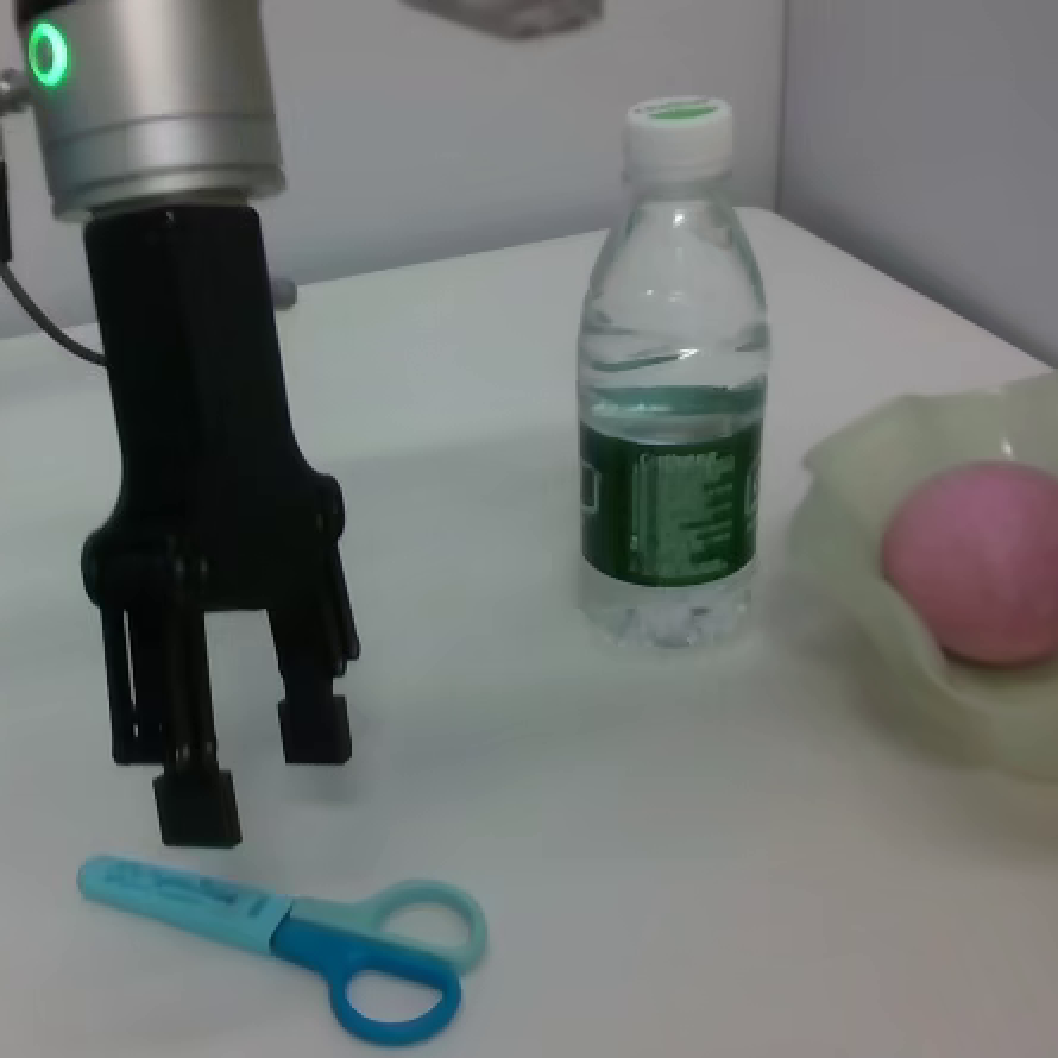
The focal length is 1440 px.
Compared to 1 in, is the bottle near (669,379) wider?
yes
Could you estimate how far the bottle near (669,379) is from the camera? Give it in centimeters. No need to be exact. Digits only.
45
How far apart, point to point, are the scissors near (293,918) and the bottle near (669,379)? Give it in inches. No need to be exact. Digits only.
8
